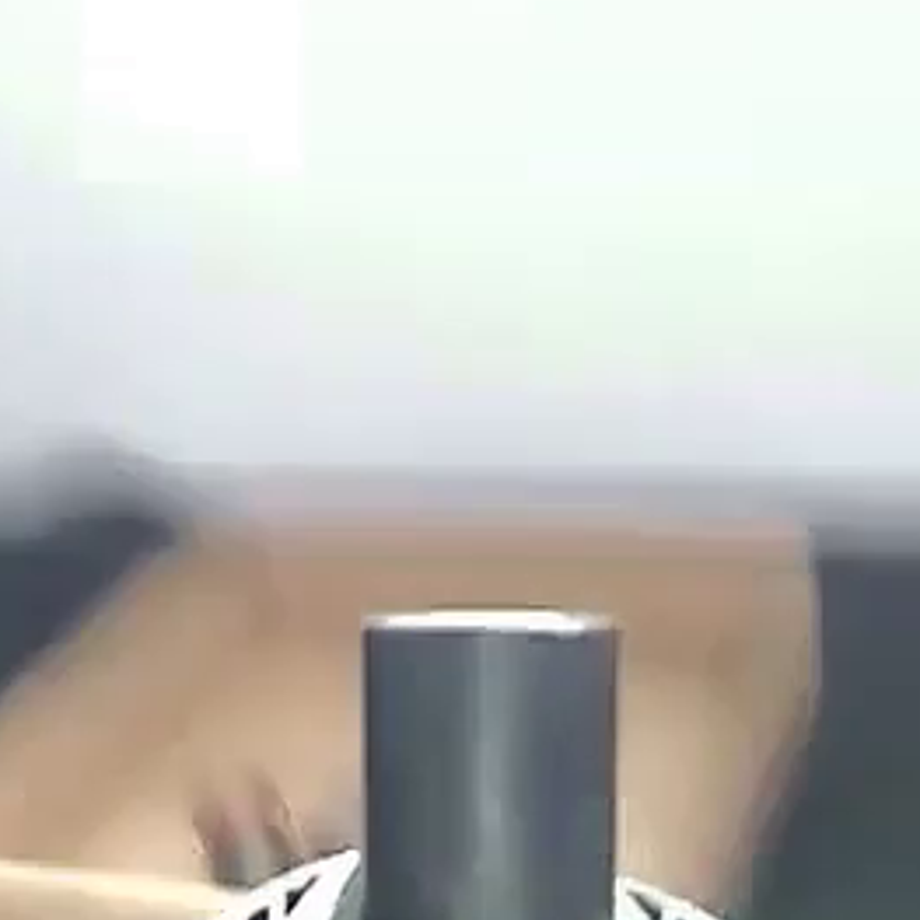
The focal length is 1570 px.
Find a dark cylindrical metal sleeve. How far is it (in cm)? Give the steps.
Pixel: (487, 771)
Edge pixels: (366, 877), (614, 875)
Apparent size = sqrt((614 - 366)^2 + (877 - 875)^2) = 248 px
True size: about 1.8 cm
Depth = focal length * true size / apparent size = 1570 * 1.8 / 248 = 11.4 cm
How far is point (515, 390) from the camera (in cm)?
51.5
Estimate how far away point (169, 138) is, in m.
0.504
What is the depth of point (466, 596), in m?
0.413
